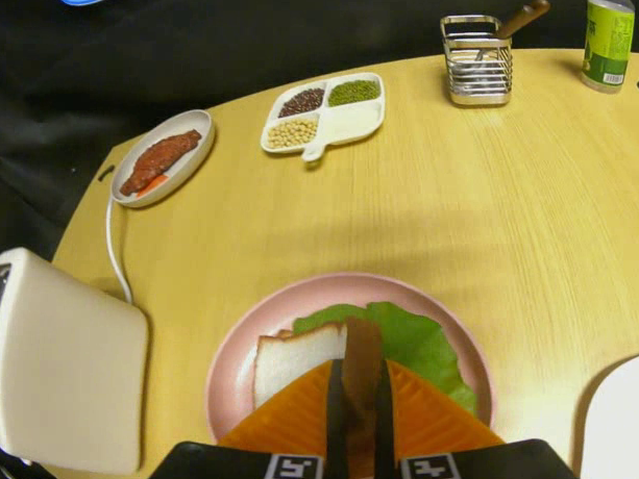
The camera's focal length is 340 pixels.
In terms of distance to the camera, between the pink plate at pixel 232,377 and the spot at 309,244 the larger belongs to the spot at 309,244.
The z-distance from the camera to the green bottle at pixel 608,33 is 206mm.
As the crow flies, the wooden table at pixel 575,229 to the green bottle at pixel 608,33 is 287mm.
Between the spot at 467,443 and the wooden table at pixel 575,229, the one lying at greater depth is the wooden table at pixel 575,229.
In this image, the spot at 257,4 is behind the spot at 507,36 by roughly 163mm.
